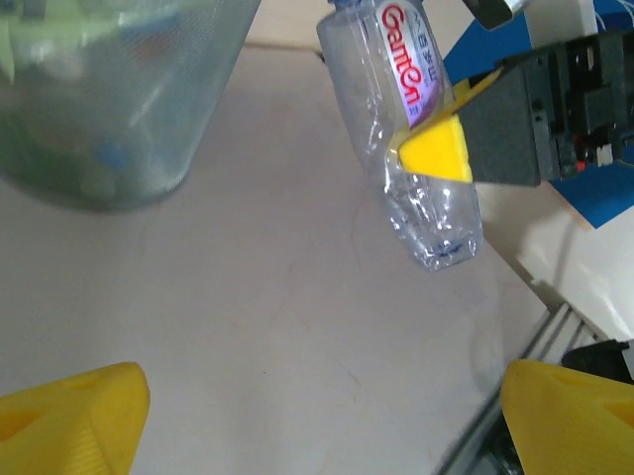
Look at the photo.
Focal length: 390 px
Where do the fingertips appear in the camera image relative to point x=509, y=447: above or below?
above
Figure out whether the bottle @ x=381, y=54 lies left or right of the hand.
right
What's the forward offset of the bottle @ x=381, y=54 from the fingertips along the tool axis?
14.4 centimetres
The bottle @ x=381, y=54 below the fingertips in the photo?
no
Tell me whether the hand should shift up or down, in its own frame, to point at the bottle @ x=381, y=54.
up
